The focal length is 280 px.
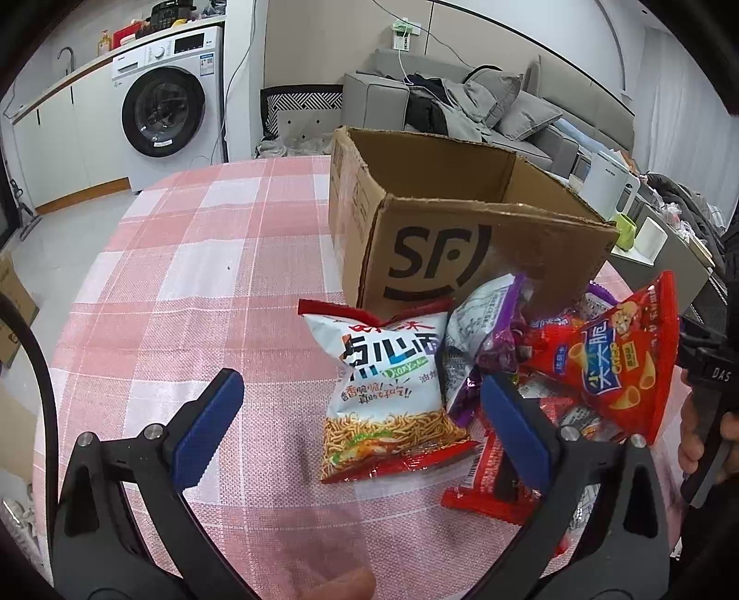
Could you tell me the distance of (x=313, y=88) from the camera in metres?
1.863

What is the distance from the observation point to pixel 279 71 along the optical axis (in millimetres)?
1683

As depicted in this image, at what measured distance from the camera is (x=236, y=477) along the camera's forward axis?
0.132 metres

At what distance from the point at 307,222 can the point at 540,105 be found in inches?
93.80

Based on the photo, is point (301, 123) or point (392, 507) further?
point (301, 123)

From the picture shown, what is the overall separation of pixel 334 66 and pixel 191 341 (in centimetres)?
242.0

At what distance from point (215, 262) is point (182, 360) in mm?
123

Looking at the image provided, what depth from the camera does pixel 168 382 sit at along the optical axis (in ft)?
0.554

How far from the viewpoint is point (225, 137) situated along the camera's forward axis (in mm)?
1538

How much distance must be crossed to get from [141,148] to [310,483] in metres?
2.181

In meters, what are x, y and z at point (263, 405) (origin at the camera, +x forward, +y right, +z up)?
(0.170, -0.066, -0.075)

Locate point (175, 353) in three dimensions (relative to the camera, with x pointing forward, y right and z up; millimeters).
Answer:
(188, -149, -48)

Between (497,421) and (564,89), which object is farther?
(564,89)

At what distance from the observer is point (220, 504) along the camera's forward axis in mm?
118

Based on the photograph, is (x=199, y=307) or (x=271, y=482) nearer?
(x=271, y=482)

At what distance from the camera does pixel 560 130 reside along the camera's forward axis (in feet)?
5.591

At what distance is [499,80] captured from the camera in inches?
57.51
